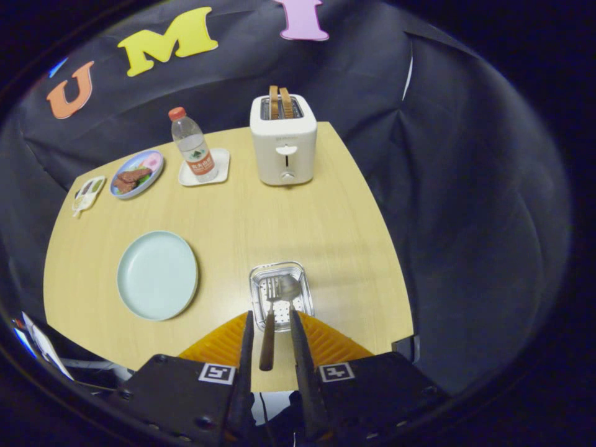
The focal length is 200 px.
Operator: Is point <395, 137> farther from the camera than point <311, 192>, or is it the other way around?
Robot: point <395, 137>
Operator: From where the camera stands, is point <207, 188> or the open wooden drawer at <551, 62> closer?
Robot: There isn't an open wooden drawer in this view.
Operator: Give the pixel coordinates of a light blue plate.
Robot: <157, 274>
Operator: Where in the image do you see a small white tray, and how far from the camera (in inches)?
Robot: <222, 165>, 18.6 in
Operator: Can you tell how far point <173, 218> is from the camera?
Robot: approximately 15.5 in
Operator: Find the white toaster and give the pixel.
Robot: <284, 146>
